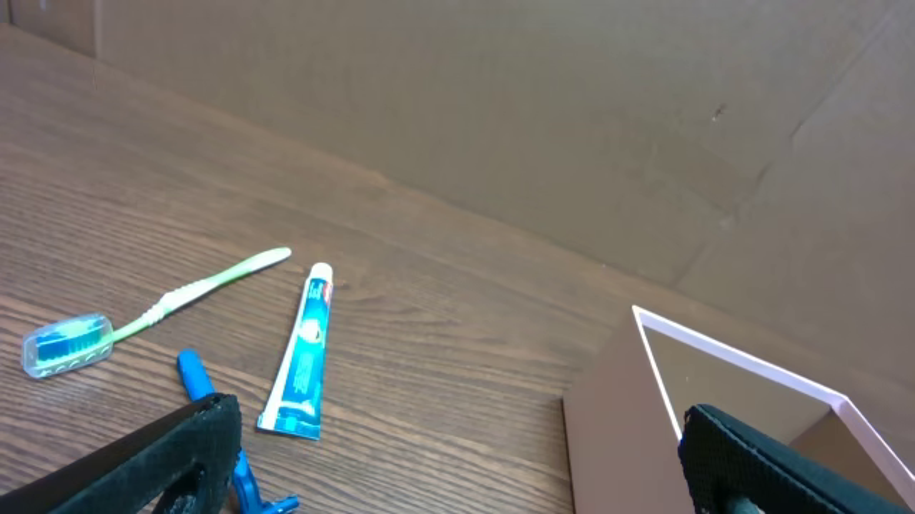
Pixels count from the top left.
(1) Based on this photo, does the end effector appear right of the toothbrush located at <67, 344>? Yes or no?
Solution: yes
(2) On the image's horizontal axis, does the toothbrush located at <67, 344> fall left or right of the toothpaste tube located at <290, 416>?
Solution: left
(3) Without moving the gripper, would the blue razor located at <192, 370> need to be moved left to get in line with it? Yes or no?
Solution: no
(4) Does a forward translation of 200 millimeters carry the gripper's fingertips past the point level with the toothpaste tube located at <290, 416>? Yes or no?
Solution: yes
